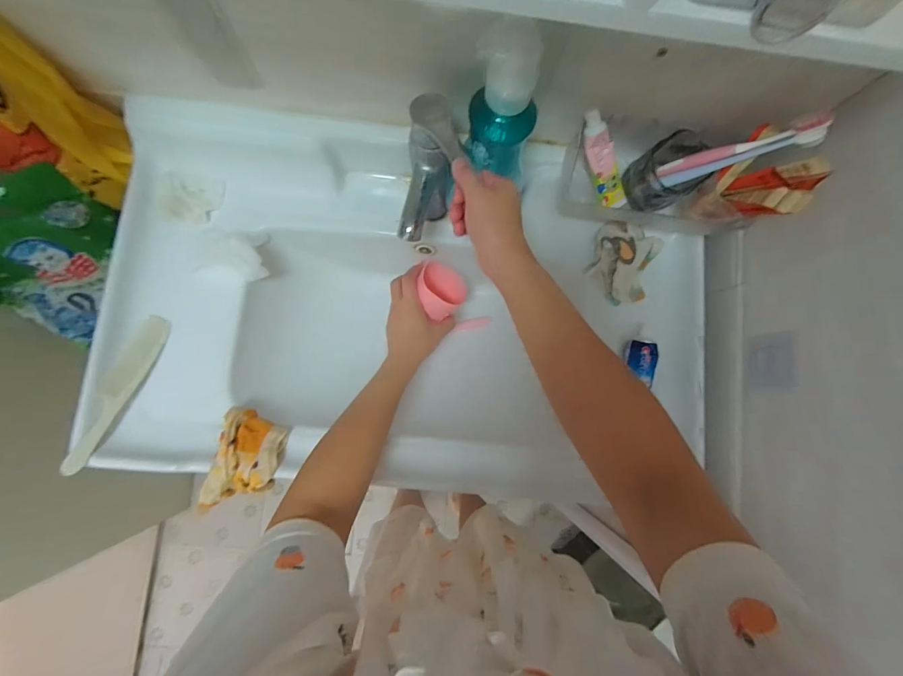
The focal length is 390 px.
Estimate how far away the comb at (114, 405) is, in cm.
50.0
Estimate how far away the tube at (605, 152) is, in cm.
49.0
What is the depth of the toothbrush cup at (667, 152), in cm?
50.3
